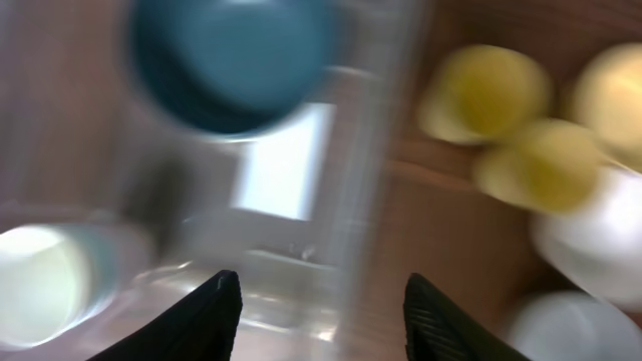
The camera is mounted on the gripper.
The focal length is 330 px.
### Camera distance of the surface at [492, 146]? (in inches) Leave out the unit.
13.2

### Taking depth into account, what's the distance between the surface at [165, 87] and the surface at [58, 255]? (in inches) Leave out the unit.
6.0

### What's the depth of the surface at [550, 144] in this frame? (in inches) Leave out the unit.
10.4

